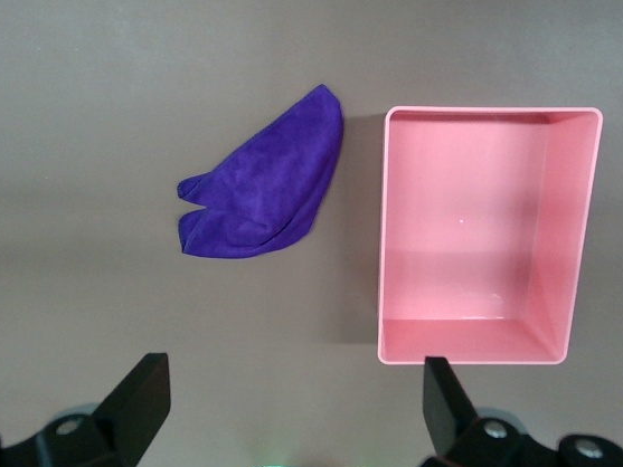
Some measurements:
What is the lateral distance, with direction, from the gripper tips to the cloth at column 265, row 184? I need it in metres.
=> 0.071 meters to the left to line up with the cloth.
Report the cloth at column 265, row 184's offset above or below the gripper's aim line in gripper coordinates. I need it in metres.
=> The up/down offset of the cloth at column 265, row 184 from the tool axis, in the gripper's frame, is 0.041 meters up.
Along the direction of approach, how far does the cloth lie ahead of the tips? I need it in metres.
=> 0.431 meters forward.
